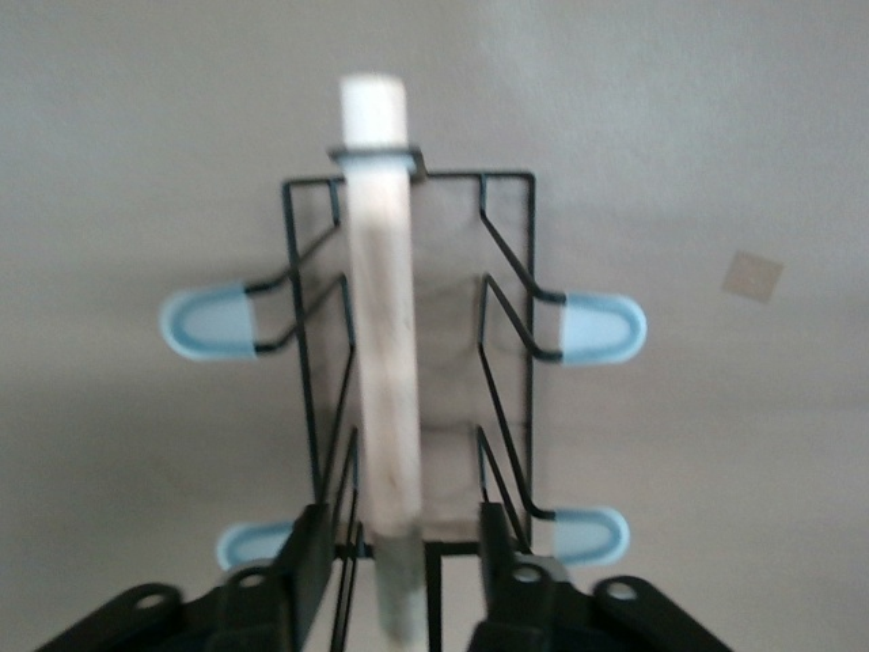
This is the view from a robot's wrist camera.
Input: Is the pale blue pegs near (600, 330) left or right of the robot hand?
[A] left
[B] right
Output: B
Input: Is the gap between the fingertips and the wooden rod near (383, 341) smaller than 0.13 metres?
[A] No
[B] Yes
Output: B
